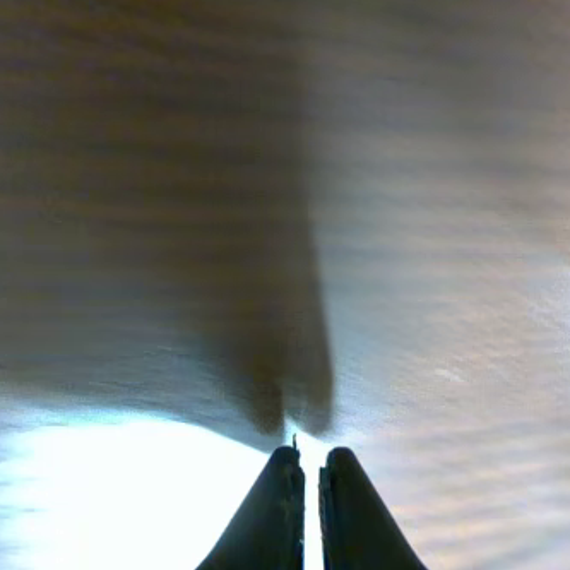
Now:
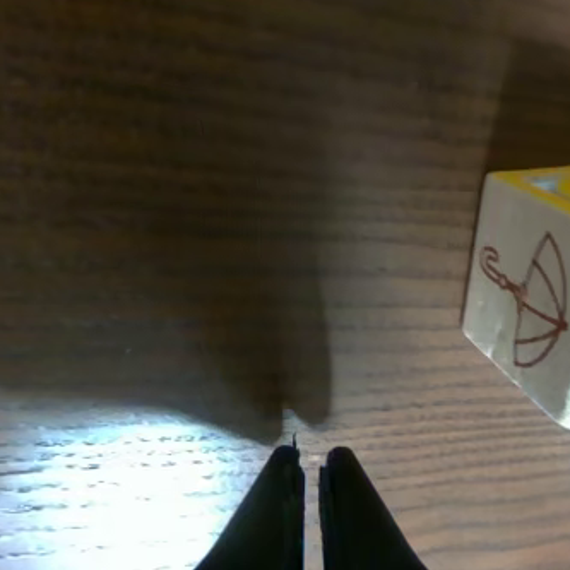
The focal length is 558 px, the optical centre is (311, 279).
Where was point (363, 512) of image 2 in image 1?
on the gripper
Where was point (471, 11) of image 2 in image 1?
out of view
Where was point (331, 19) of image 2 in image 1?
out of view
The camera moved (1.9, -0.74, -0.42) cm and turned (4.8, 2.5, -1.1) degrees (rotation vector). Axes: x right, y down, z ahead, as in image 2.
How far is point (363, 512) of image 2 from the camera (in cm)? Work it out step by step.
Same point in image 1: it moves with the camera, so can't triangulate
Depth ~ 6.9 cm
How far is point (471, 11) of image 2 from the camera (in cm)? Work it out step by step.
Same point in image 1: out of view, so can't triangulate
Depth ~ 7.9 cm
